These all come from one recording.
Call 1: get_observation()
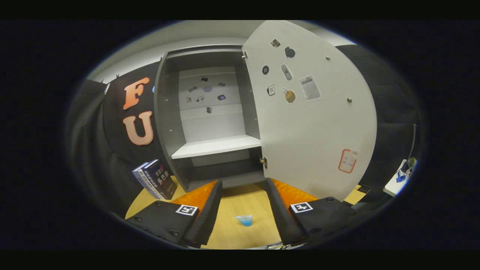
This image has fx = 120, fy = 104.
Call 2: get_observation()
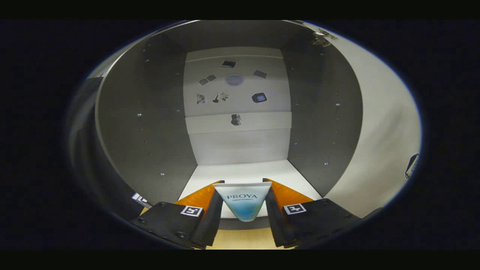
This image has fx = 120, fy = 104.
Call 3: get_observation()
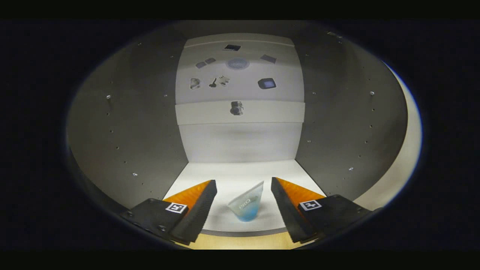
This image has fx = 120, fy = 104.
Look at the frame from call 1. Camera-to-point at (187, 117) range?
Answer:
about 658 mm
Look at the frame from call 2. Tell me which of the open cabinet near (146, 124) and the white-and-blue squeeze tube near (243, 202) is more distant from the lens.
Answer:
the open cabinet
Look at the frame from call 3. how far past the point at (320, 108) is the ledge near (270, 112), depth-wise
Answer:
about 110 mm
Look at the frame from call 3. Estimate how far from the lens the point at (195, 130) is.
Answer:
about 353 mm
